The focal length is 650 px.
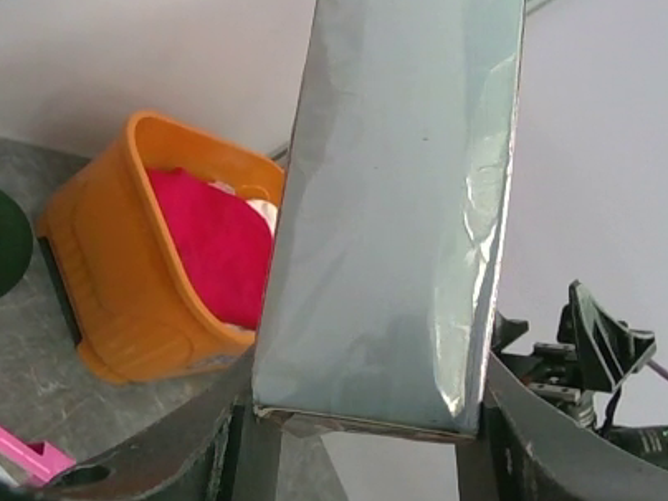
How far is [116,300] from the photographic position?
0.657 metres

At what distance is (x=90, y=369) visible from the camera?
69.6 centimetres

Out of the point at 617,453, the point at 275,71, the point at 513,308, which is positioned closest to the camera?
the point at 617,453

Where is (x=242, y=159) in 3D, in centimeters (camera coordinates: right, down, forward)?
(-12.6, -12.6, 91.4)

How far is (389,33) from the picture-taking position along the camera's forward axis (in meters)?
0.118

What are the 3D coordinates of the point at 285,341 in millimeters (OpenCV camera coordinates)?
(-8, 15, 106)

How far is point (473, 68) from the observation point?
11.4 cm

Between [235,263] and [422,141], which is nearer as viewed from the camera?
[422,141]

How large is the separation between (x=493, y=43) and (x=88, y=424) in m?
0.643

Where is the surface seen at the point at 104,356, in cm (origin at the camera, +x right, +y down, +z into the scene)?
(-23.5, 10.9, 68.2)

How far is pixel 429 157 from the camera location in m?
0.111

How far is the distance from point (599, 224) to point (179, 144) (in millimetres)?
596

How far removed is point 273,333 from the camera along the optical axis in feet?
0.350

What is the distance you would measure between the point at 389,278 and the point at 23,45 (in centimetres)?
65.7

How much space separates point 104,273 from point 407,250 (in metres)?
0.607

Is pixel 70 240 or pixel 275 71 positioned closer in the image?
pixel 70 240

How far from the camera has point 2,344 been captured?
2.037 ft

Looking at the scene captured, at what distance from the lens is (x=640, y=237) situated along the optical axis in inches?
35.53

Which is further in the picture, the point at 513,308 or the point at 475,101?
the point at 513,308

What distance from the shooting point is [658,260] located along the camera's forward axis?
35.11 inches

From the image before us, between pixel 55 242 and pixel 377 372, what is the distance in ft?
2.214

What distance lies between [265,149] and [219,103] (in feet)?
0.675

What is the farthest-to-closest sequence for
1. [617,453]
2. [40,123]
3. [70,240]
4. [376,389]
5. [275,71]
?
[275,71] → [40,123] → [70,240] → [376,389] → [617,453]
